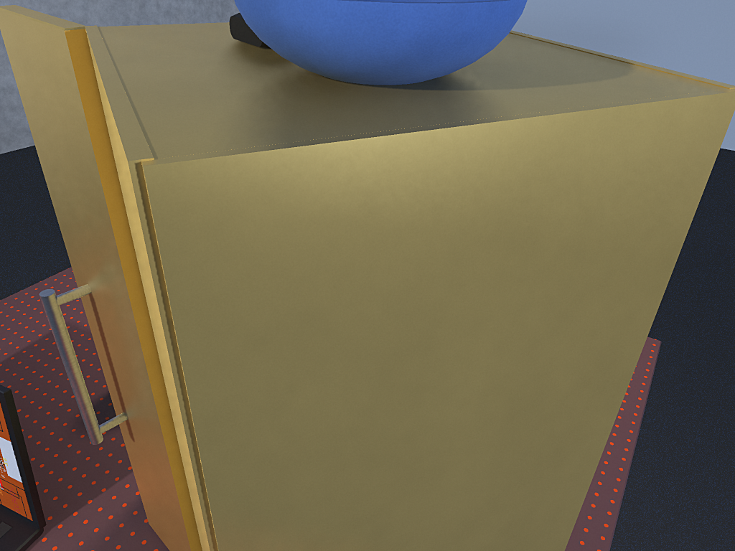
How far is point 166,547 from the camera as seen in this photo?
0.631m

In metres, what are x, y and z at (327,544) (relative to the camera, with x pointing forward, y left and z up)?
(0.252, 0.018, -0.124)

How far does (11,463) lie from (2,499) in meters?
0.083

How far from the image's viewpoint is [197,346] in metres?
0.166

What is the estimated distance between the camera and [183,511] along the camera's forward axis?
51.9 cm

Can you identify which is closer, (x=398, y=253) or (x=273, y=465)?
(x=398, y=253)

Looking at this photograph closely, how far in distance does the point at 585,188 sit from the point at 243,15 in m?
0.142

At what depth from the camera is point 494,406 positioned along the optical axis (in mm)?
256

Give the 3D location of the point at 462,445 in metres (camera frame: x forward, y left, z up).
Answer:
(0.261, -0.045, -0.081)

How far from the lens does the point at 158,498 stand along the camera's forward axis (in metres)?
0.564

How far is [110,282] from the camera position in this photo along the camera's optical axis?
15.85 inches

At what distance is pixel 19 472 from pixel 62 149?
0.419 meters

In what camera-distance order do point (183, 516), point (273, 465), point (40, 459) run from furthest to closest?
point (40, 459) → point (183, 516) → point (273, 465)

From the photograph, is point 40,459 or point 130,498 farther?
point 40,459

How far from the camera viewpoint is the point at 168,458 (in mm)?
477

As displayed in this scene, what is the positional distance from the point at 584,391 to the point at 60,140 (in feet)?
1.173

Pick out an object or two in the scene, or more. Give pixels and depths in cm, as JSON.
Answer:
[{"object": "bowl", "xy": [381, 35], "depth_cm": 17.3}]

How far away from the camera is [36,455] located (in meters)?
0.736
